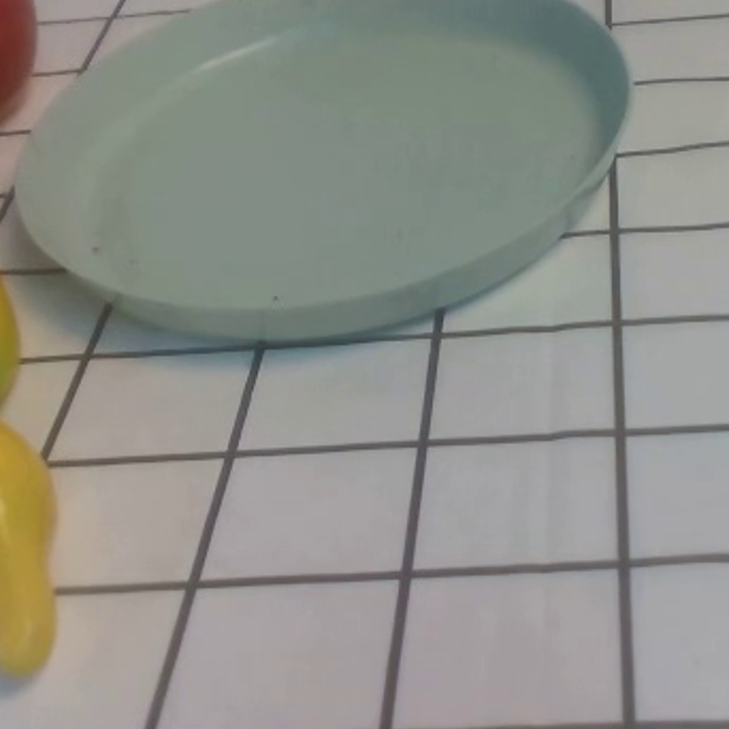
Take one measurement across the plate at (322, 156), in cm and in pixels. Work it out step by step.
Actual size ≈ 17.7 cm
Edge pixels: (28, 232), (630, 81)
Apparent size = sqrt((630 - 28)^2 + (232 - 81)^2) = 621 px
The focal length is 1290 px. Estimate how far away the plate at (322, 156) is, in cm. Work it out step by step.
Distance = focal length * actual size / apparent size = 1290 * 17.7 / 621 = 36.8 cm
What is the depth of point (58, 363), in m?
0.342
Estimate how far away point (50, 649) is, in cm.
26.6
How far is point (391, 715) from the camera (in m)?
0.253
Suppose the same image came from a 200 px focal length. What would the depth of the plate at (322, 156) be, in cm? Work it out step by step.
Distance = focal length * actual size / apparent size = 200 * 17.7 / 621 = 5.7 cm
